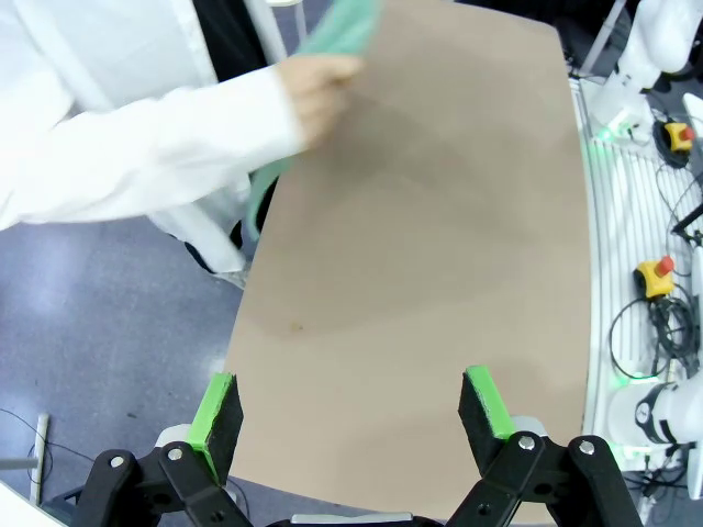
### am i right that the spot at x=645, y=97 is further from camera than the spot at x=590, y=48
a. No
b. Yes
a. No

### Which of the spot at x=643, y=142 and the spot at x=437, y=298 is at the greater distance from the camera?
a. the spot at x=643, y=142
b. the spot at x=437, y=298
a. the spot at x=643, y=142

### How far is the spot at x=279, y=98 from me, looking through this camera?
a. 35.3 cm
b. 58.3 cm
a. 35.3 cm

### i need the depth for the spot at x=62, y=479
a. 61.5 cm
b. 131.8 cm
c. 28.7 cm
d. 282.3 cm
b. 131.8 cm

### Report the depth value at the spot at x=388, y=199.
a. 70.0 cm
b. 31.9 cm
a. 70.0 cm

